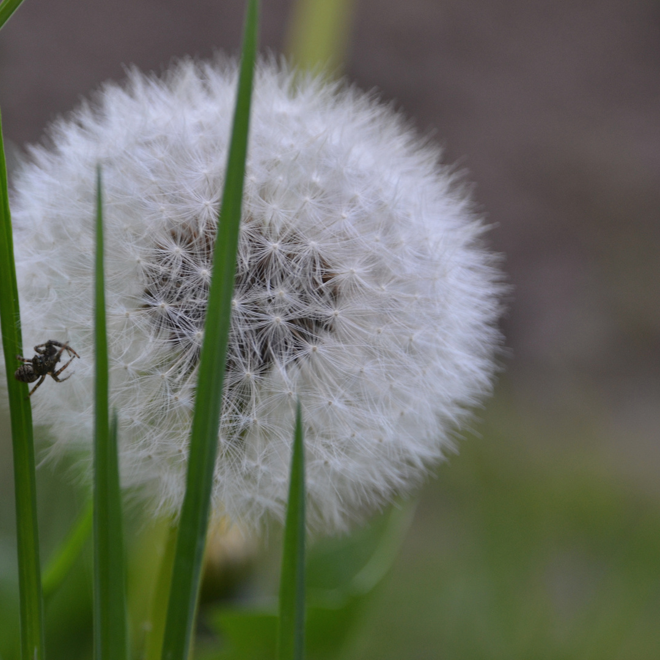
[request] The dandelion seed @ x=300, y=296: how wide? In cm, please.
[reply] Roughly 4.5 centimeters.
[request] How far away does the small spider @ x=43, y=364 sit from the point where this was shot? In cm, please.
[reply] Roughly 6.4 centimeters.
